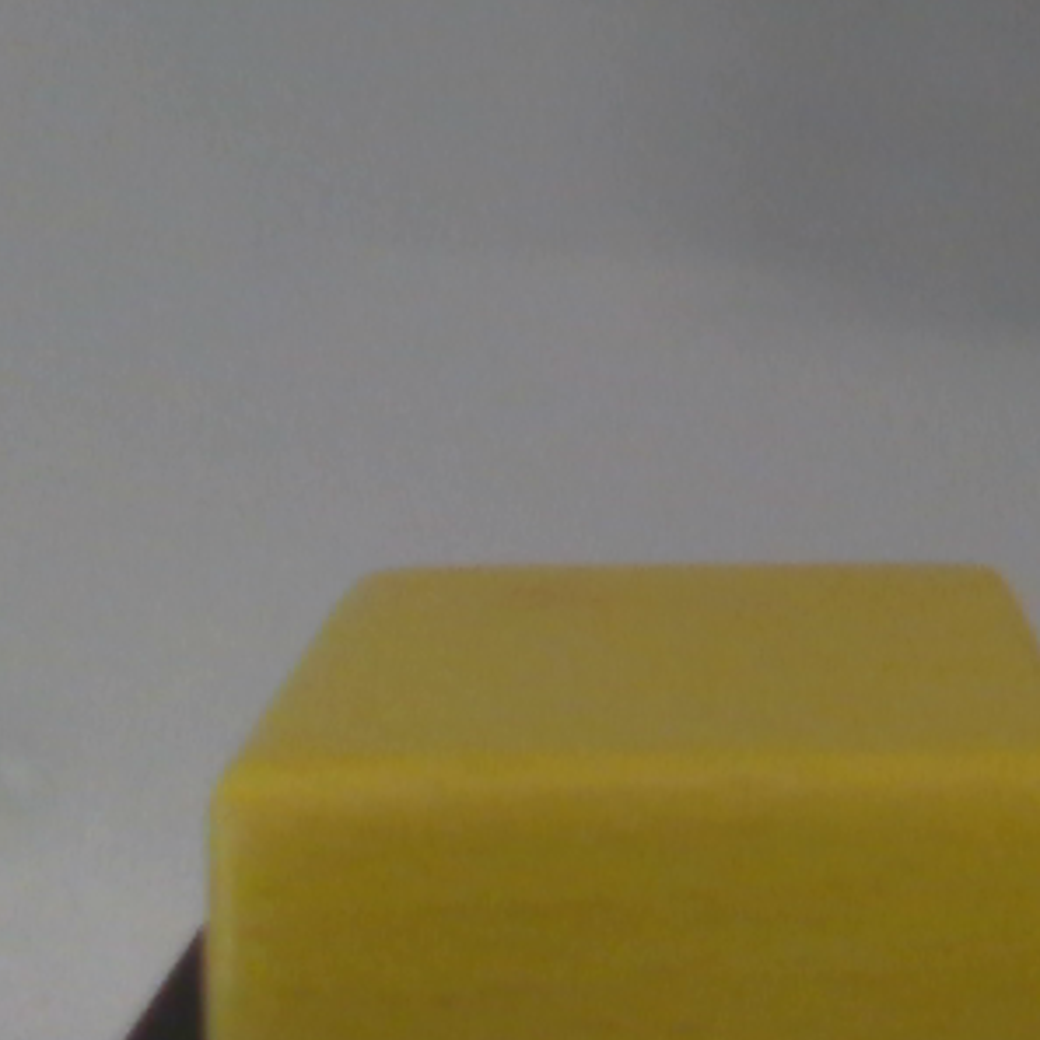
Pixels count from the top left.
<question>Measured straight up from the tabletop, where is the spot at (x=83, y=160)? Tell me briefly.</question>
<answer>Its height is 0.0 centimetres.</answer>
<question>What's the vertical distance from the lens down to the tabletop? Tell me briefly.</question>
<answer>It's 23.4 centimetres up.</answer>
